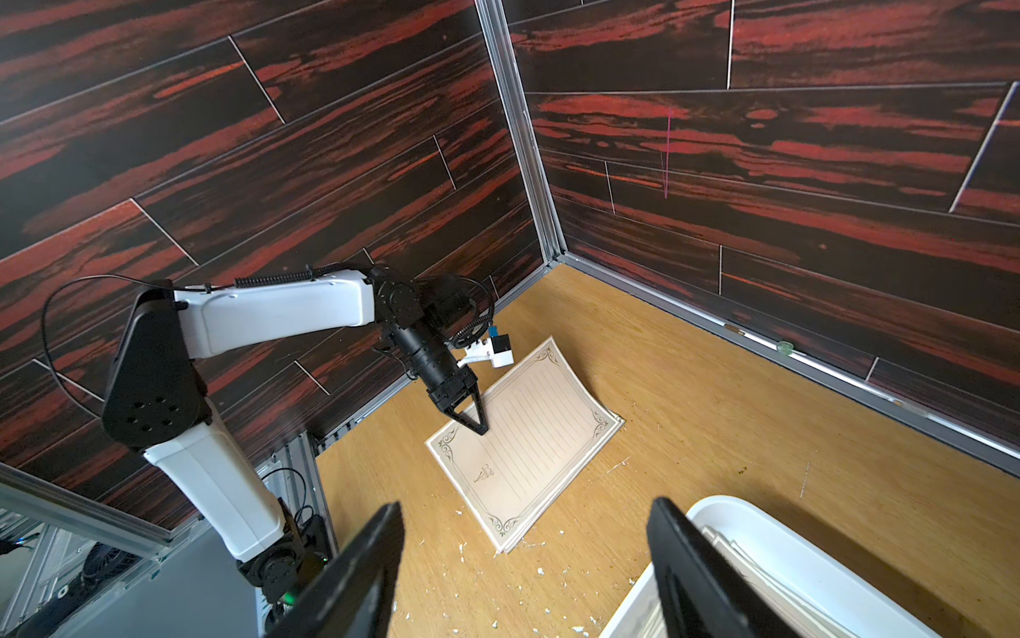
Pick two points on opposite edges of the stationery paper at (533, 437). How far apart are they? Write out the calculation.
Real size ~ 26.6 cm
Edges: (464, 499), (587, 391)
Size in pixels = sqrt((587 - 464)**2 + (499 - 391)**2) = 164 px
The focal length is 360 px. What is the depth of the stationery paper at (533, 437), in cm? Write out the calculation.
Distance = focal length * real size / size in pixels = 360 * 26.6 / 164 = 58.4 cm
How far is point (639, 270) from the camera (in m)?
0.77
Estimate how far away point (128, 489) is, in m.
0.63
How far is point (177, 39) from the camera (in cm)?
46.8
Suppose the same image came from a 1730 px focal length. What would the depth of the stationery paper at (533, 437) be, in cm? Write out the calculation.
Distance = focal length * real size / size in pixels = 1730 * 26.6 / 164 = 280.6 cm
